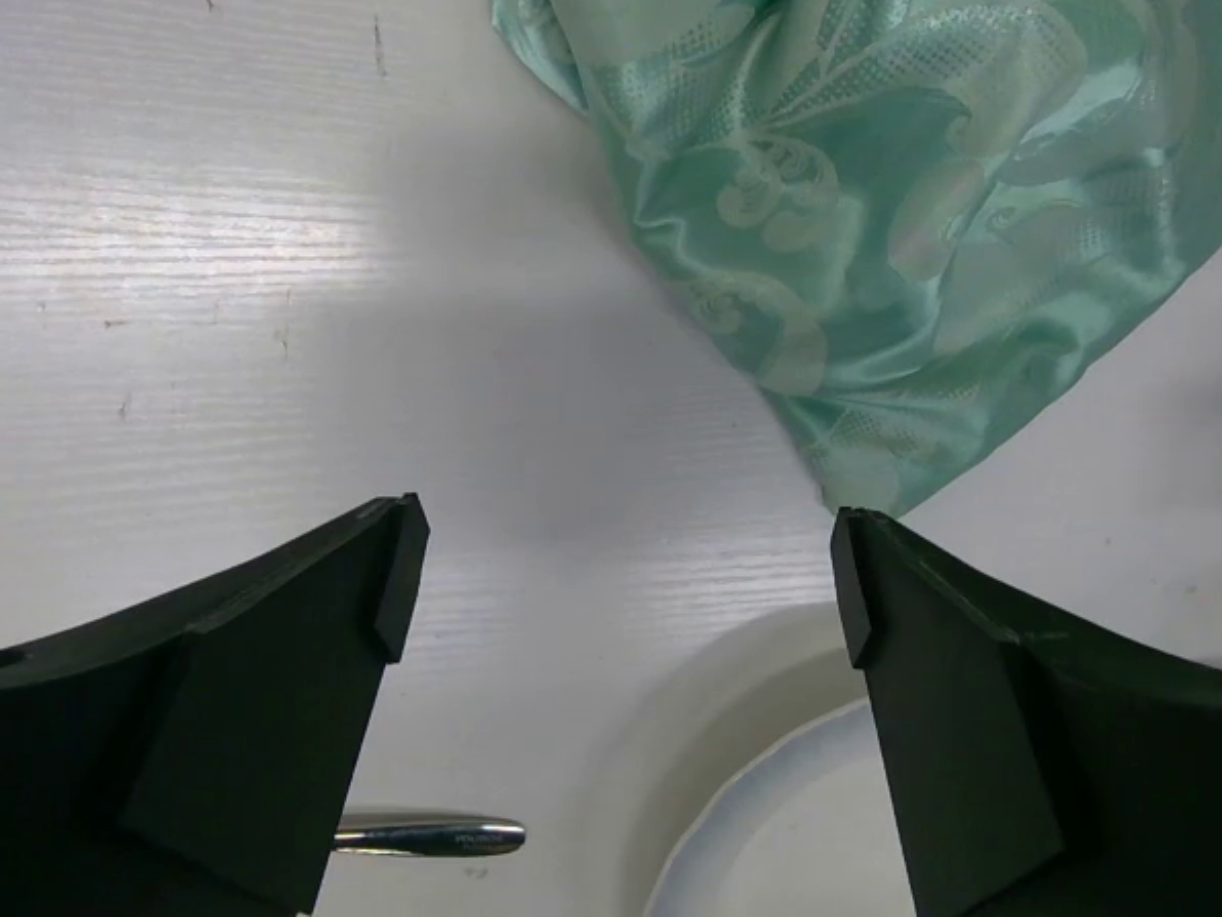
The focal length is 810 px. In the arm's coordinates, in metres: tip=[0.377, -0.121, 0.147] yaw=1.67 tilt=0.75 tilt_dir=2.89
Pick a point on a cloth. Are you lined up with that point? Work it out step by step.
Cloth: pixel (923, 200)
Going straight down, the gripper lands at: (524, 412)
Offset right in the image ≈ 0.099 m
Offset up in the image ≈ 0.066 m
Image right, in the arm's axes = (cos(yaw), sin(yaw)) = (cos(1.67), sin(1.67)) = (-0.099, 0.995)
Image up, in the arm's axes = (-sin(yaw), cos(yaw)) = (-0.995, -0.099)
Move = offset right * image right + offset up * image up = 0.099 * (-0.099, 0.995) + 0.066 * (-0.995, -0.099) = (-0.075, 0.092) m
Goal = tip + move = (0.377, -0.121) + (-0.075, 0.092) = (0.302, -0.029) m
Distance to move = sqrt((-0.075)^2 + 0.092^2) = 0.119 m
Lined up (within 0.02 m)? 0.119 >= 0.02, so no
